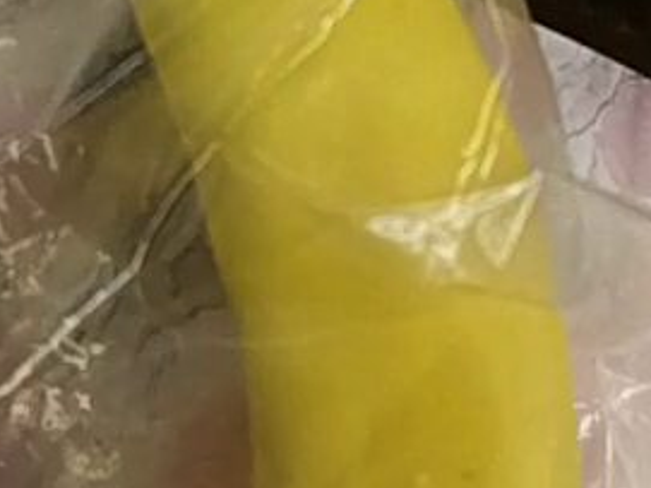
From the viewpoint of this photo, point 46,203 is 0.117 meters away.
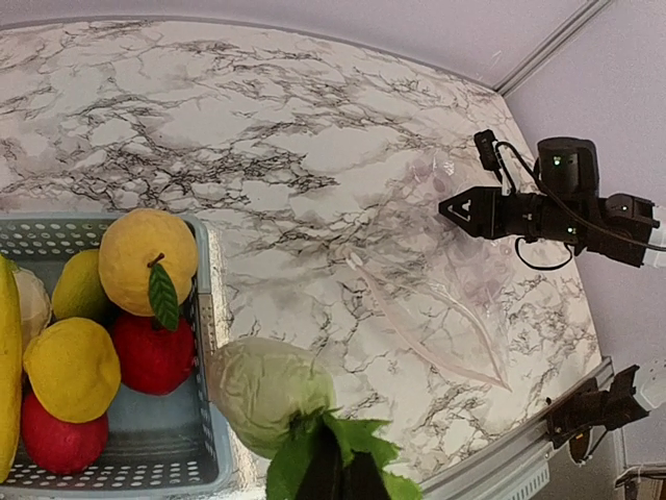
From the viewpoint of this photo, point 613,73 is 0.544 meters away.
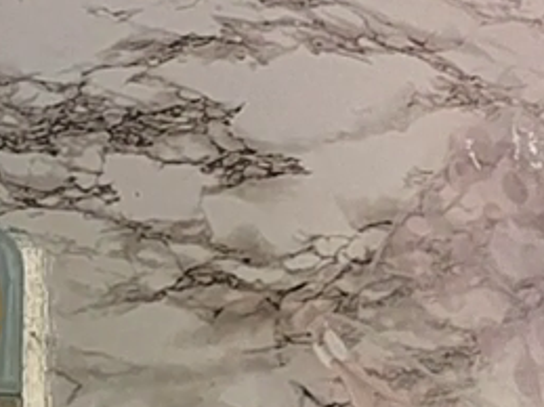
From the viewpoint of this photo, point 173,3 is 0.454 meters away.
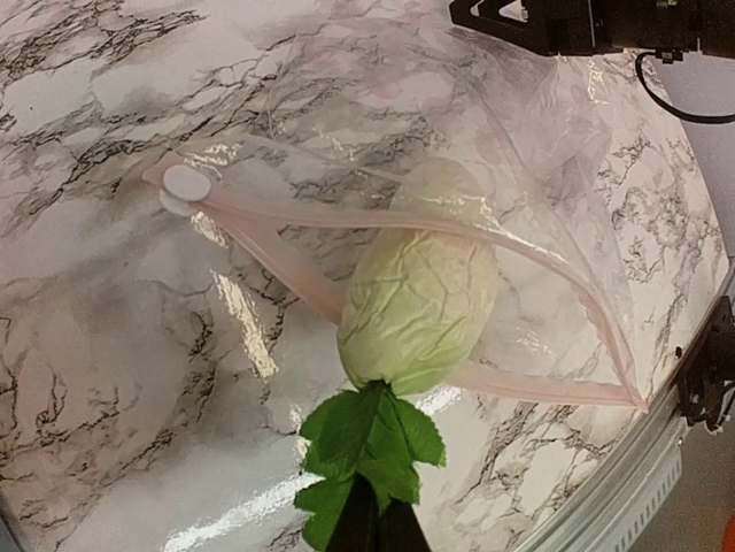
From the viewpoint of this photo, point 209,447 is 0.153 meters away.
